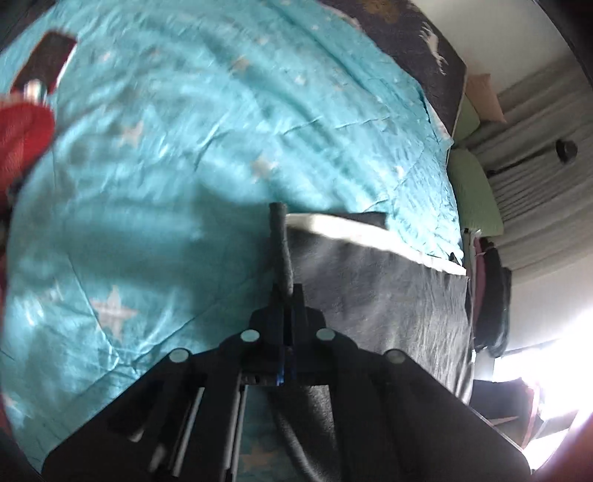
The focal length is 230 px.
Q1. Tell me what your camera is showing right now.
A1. My black gripper is over a dark grey garment with a white band, lying on a turquoise star-patterned bed cover, with a dark blanket, green cushions and a pale curtain further back.

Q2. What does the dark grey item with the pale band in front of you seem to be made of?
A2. It seems to be made of soft fabric.

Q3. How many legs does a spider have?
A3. A spider has eight legs.

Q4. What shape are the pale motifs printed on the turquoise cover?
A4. Five-pointed stars

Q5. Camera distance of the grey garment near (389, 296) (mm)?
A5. about 173 mm

